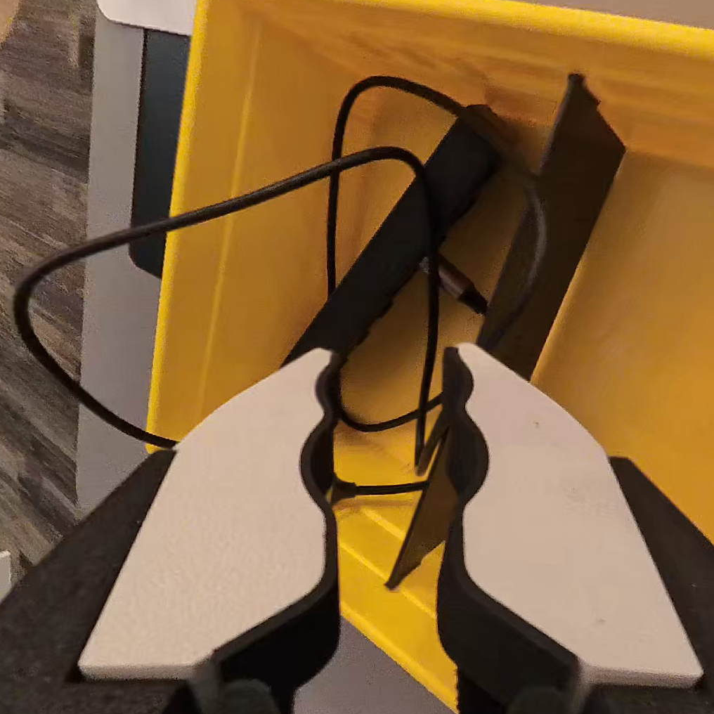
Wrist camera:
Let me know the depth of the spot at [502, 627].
6 centimetres

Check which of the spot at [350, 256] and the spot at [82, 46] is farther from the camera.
the spot at [82, 46]

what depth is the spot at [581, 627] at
6 centimetres

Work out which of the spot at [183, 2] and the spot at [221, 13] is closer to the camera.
the spot at [221, 13]

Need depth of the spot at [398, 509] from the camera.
28 centimetres

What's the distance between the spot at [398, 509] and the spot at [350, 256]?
14 centimetres

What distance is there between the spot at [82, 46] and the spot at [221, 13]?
187 centimetres

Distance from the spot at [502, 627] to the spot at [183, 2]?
42 centimetres

